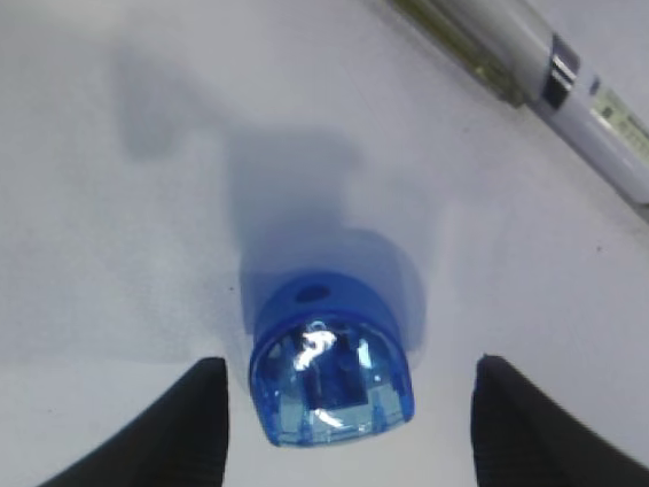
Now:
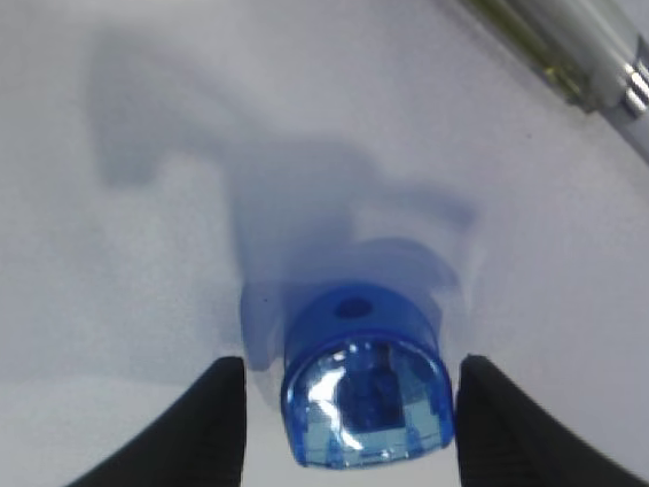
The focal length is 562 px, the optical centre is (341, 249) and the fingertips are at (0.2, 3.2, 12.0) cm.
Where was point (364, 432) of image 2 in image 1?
[331, 410]
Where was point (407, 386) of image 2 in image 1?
[368, 365]
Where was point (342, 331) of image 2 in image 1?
[302, 312]
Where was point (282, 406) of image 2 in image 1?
[251, 388]
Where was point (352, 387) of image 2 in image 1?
[317, 368]
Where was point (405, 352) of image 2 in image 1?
[363, 332]
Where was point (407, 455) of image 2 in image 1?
[373, 430]
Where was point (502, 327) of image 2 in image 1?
[466, 321]
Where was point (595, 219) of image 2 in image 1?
[536, 208]
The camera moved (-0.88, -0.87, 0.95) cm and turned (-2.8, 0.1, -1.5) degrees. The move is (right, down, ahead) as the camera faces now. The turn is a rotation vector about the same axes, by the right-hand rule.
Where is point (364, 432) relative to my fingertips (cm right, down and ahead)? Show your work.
Match in image 1: (331, 410)
Lens distortion: small
Corrected for the turn = (331, 410) rotated by (2.8, -0.1, 1.5) degrees = (326, 380)
Shift in y = 380 − 432 = -52 px
Pixels from centre = 380 − 249 = 131 px
Depth = (focal length × move down − pixels from centre × move ahead) ÷ shift = (562 × (-0.87) − 131 × 0.95) ÷ (-52) = (-488.94 − 124.45) ÷ (-52) = -613.39 ÷ (-52) = 11.8 cm
Right of the camera = (x − centre x) × depth ÷ focal length = (364 − 341) × 11.8 ÷ 562 = 0.5 cm
Down from the camera = (y − centre y) × depth ÷ focal length = (432 − 249) × 11.8 ÷ 562 = 3.8 cm
Offset = (right, down, depth) − fingertips = (0.5, 3.8, 11.8) − (0.2, 3.2, 12.0) = (0.3, 0.6, -0.2) cm
Between the fingers? yes
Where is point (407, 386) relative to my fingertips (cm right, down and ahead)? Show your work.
Match in image 1: (368, 365)
Lens distortion: small
Corrected for the turn = (368, 365) rotated by (2.8, -0.1, 1.5) degrees = (364, 337)
Shift in y = 337 − 386 = -49 px
Pixels from centre = 337 − 249 = 88 px
Depth = (focal length × move down − pixels from centre × move ahead) ÷ shift = (562 × (-0.87) − 88 × 0.95) ÷ (-49) = (-488.94 − 83.6) ÷ (-49) = -572.54 ÷ (-49) = 11.7 cm
Right of the camera = (x − centre x) × depth ÷ focal length = (407 − 341) × 11.7 ÷ 562 = 1.4 cm
Down from the camera = (y − centre y) × depth ÷ focal length = (386 − 249) × 11.7 ÷ 562 = 2.9 cm
Offset = (right, down, depth) − fingertips = (1.4, 2.9, 11.7) − (0.2, 3.2, 12.0) = (1.2, -0.3, -0.3) cm
Between the fingers? yes
